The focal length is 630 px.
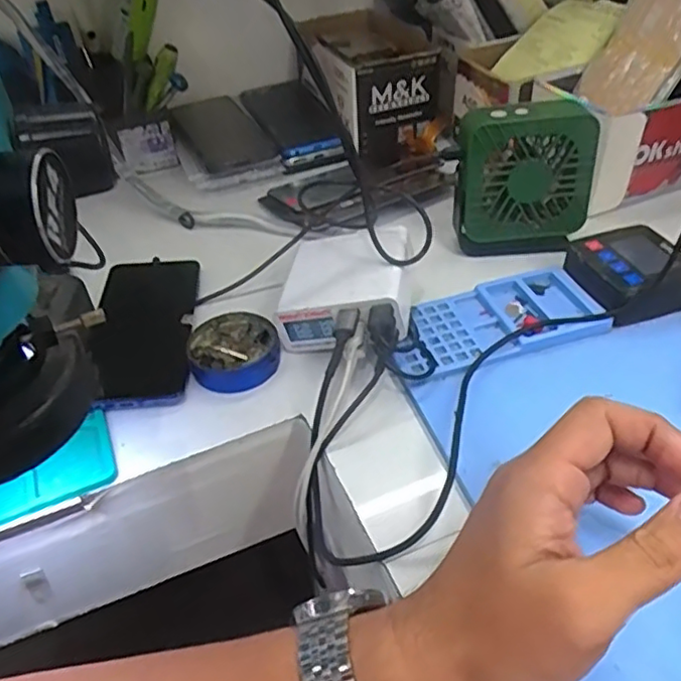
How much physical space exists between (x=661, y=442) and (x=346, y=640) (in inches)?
5.90

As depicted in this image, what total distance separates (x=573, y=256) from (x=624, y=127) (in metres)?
0.133

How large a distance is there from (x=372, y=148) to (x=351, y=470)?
0.392 m

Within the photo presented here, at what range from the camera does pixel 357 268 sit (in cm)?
44.0

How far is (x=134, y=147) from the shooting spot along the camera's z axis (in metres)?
0.655

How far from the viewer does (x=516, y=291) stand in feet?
1.521

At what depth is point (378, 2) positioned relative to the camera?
749mm

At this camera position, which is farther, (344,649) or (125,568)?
(125,568)

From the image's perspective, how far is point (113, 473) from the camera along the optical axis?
0.373 m

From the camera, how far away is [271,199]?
0.618 meters

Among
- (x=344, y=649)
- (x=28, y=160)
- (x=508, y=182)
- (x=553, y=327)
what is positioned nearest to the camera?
(x=28, y=160)

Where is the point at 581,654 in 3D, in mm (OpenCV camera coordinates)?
(81, 105, 212)

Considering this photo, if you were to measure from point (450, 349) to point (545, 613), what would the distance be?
0.225m

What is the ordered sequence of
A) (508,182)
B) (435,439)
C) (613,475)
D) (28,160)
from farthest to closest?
(508,182), (435,439), (613,475), (28,160)

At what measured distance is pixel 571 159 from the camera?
0.474m

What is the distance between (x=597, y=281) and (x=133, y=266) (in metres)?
0.359

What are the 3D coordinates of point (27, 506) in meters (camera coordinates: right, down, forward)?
(-0.177, 0.094, 0.357)

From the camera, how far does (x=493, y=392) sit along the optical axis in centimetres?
40.9

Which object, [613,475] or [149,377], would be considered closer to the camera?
[613,475]

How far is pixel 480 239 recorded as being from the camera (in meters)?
0.511

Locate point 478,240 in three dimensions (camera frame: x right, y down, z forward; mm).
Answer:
(111, -81, 512)

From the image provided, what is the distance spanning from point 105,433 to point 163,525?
0.070 metres

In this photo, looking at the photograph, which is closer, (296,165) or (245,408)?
(245,408)
